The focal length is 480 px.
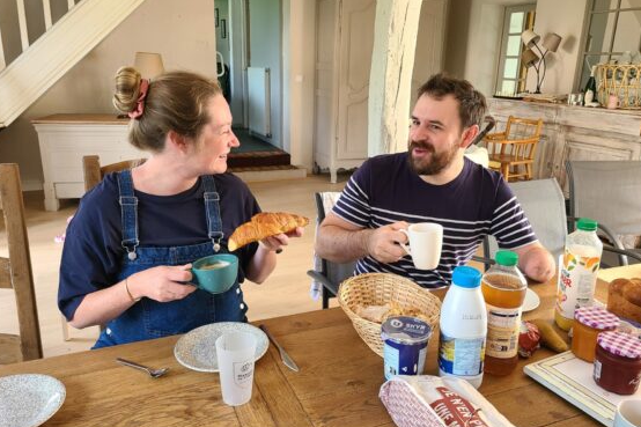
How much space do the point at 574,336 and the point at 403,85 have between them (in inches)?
87.6

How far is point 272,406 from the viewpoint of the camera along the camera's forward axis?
0.88 metres

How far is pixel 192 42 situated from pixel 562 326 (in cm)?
505

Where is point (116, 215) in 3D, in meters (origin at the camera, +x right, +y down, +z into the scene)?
(-0.52, 0.01, 1.21)

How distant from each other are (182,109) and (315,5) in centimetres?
507

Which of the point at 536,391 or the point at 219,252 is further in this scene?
the point at 219,252

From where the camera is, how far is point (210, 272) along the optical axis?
1.00 m

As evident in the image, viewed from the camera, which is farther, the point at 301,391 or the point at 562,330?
the point at 562,330

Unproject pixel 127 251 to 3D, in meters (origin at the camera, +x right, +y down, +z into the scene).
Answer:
(-0.50, 0.10, 1.23)

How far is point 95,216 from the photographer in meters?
1.20

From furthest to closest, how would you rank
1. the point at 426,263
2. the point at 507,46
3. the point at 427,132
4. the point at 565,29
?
the point at 507,46 > the point at 565,29 > the point at 427,132 > the point at 426,263

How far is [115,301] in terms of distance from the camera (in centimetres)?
112

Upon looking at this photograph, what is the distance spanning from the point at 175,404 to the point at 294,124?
5358 mm

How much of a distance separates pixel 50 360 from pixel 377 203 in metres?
1.06

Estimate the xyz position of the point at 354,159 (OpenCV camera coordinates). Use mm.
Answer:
(419, -669, 5856)

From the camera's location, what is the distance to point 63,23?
4006 millimetres

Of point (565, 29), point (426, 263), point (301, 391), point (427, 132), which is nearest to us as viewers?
point (301, 391)

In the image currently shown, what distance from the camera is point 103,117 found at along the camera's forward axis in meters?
4.56

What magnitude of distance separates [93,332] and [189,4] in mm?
3910

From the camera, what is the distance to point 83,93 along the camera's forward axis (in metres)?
4.98

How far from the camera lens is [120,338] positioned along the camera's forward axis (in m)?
1.25

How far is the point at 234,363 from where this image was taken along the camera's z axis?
33.2 inches

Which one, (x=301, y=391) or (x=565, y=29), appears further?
(x=565, y=29)
